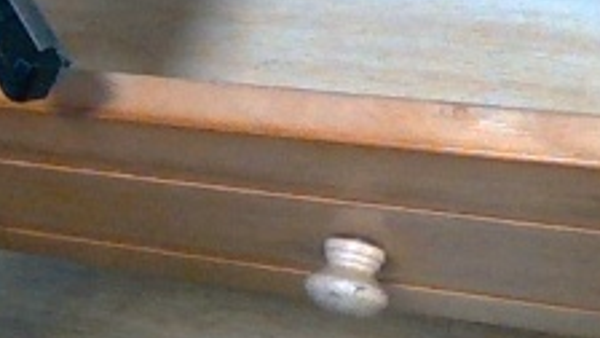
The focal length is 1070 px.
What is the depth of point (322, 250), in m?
0.33
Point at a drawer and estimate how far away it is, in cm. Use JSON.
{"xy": [577, 207], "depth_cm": 26.4}
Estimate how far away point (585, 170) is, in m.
0.24
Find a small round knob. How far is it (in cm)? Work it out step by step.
Position in the image: (349, 269)
Edge pixels: (345, 237), (345, 315)
Size in the image = 315 − 237 = 78 px
Physical size ≈ 2.2 cm
Depth = focal length × physical size / size in the image = 1070 × 2.2 / 78 = 30.2 cm
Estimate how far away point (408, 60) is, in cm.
38.4
